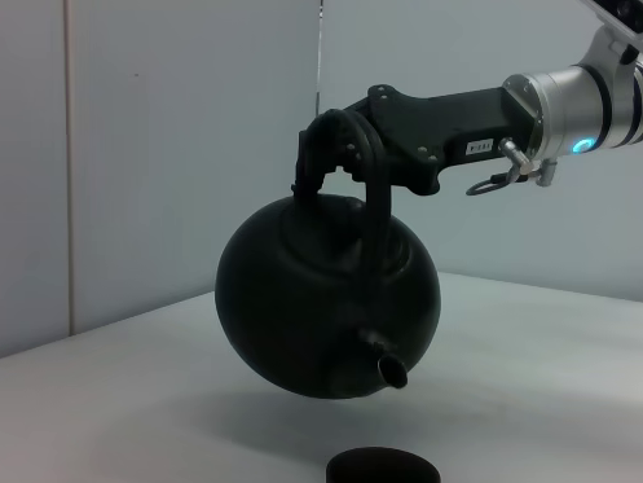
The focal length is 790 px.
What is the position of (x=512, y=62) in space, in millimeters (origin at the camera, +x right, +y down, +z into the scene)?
(204, -191, 850)

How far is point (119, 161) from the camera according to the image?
66.3cm

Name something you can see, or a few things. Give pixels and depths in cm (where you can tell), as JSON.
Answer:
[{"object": "teapot", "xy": [327, 303], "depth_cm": 38.4}, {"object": "handle", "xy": [340, 143]}]

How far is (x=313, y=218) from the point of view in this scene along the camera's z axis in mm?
409

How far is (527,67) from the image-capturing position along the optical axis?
84.5 centimetres

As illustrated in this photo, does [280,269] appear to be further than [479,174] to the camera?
No

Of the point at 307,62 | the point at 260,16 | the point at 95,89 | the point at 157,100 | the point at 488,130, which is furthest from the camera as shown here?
the point at 307,62

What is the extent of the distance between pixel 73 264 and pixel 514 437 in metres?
0.36

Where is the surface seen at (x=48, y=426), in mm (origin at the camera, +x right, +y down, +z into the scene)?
(-160, 109, 463)

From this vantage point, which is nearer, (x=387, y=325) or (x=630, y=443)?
(x=387, y=325)

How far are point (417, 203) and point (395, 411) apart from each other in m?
0.45

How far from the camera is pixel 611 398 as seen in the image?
0.54 meters

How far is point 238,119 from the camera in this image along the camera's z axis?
810 millimetres

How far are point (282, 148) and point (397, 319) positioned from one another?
0.53 metres

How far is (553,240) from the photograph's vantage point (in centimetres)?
86.6

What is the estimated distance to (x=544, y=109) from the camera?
0.44 m

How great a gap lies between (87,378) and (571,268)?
0.54m

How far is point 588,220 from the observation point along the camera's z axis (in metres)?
0.85
